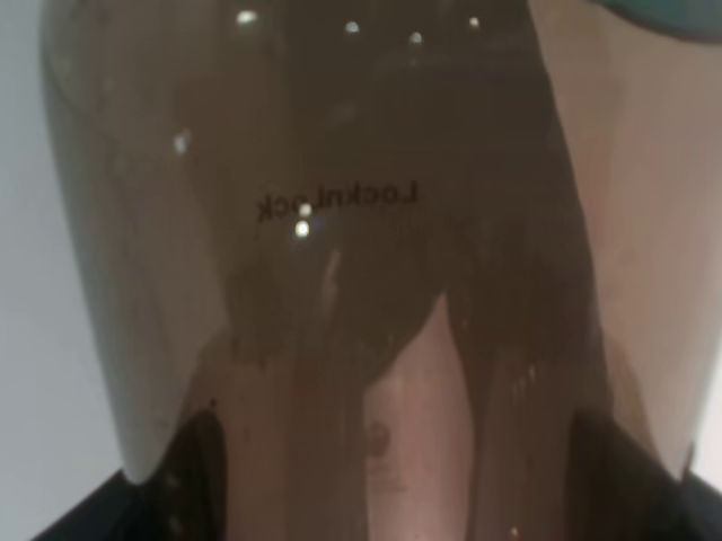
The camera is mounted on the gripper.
between point (x=718, y=471) and point (x=36, y=379) which is further from camera
Use a full sentence.
Answer: Looking at point (x=718, y=471) and point (x=36, y=379), the one further back is point (x=36, y=379).
Tell me how far into the scene point (x=72, y=64) sits, measured from the camera. Use a full sentence.
Answer: The estimated depth of point (x=72, y=64) from the camera is 10.9 in.
How far away does point (x=98, y=436) sit from the point where this was shot? Use a full sentence.
Answer: Along the camera's viewing axis, point (x=98, y=436) is 11.1 in out.
What depth does the camera see point (x=51, y=470) at? Use a full sentence.
Answer: From the lens, point (x=51, y=470) is about 11.1 in away.
Tell me if point (x=86, y=443) is beyond 8 in from the camera. (yes/no)
Answer: yes
